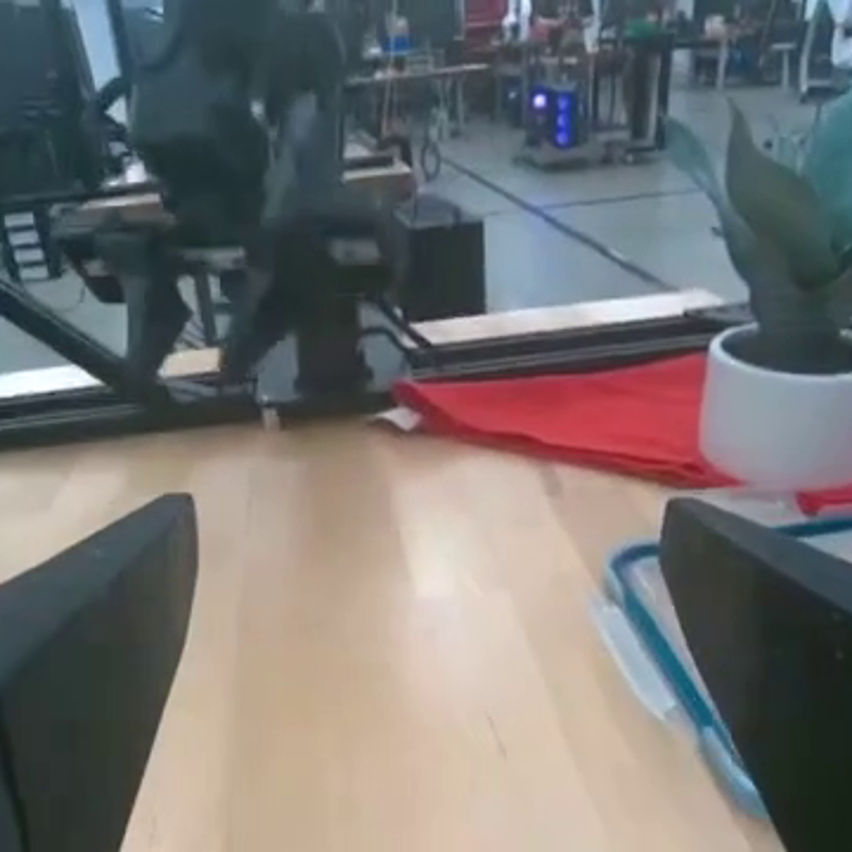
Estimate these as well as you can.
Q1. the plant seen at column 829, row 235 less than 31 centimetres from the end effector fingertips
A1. no

